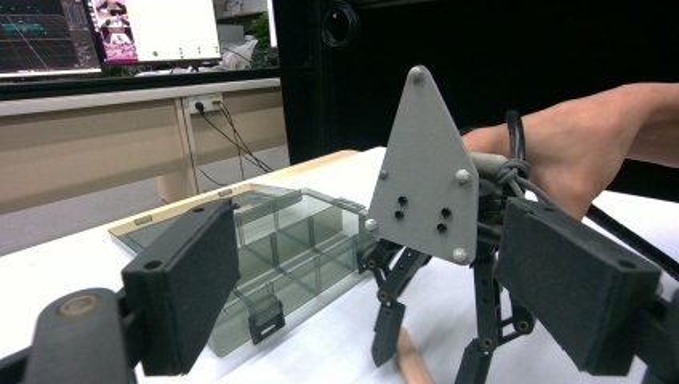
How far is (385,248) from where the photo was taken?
229 mm

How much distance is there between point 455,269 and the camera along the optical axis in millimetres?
340

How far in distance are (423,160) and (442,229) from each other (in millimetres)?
34

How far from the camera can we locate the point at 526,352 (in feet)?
0.799

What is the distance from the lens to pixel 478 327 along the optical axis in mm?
193

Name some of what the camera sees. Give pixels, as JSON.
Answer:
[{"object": "box", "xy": [297, 240]}, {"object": "latch", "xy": [265, 319]}]

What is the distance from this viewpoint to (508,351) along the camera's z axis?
0.246m

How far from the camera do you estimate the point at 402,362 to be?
0.231 meters

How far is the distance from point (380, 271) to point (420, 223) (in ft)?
0.277

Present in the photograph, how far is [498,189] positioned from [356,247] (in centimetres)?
17.0

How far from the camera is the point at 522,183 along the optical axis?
0.178 meters

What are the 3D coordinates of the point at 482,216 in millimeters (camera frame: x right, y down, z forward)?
(74, 13, 180)

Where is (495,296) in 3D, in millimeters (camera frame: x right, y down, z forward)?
(87, 58, 193)

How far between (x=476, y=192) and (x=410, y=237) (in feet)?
0.131

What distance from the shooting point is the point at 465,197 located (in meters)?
0.157
